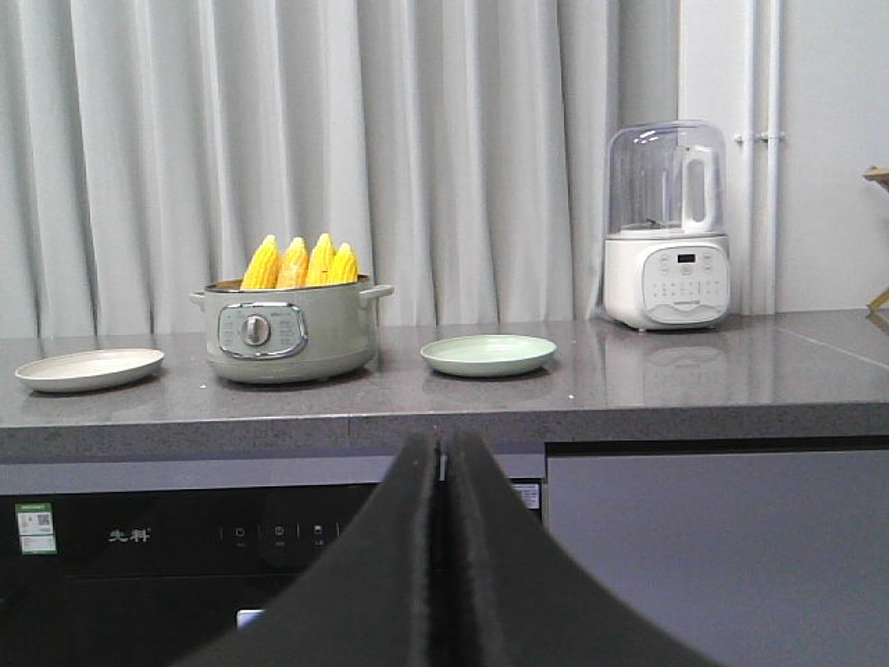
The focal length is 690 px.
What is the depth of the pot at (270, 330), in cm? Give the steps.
Physical size ~ 23.0 cm
Opposite edges: (206, 333), (375, 327)
Size in pixels = sqrt((375 - 206)**2 + (333 - 327)**2) = 169 px
Depth = focal length * physical size / size in pixels = 690 * 23.0 / 169 = 93.9 cm
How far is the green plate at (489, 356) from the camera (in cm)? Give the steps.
Physical size ~ 19.3 cm
Opposite edges: (422, 356), (552, 356)
Size in pixels = 552 - 422 = 130 px
Depth = focal length * physical size / size in pixels = 690 * 19.3 / 130 = 102.4 cm
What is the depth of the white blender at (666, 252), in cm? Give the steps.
Physical size ~ 35.6 cm
Opposite edges: (666, 122), (666, 328)
Size in pixels = 328 - 122 = 206 px
Depth = focal length * physical size / size in pixels = 690 * 35.6 / 206 = 119.2 cm
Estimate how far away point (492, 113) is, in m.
1.372
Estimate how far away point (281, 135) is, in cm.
136.1
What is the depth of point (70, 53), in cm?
139.4
